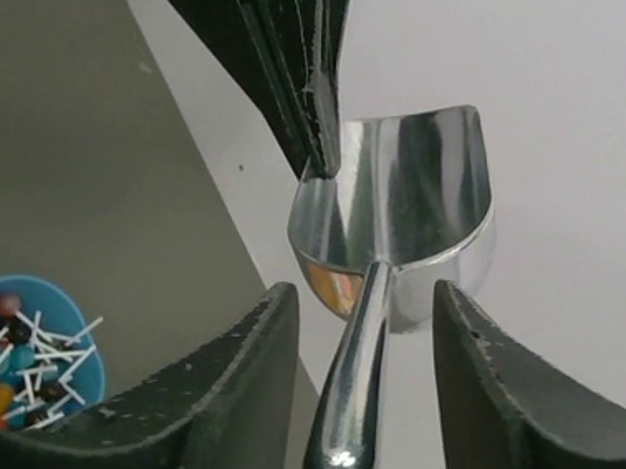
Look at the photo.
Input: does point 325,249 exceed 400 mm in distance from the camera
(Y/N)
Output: N.
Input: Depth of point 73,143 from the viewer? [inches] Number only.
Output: 22.4
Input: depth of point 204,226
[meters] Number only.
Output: 0.651
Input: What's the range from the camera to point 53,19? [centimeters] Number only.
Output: 62.6
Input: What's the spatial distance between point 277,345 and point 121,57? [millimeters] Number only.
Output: 630
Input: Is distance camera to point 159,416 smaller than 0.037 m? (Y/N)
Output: N.
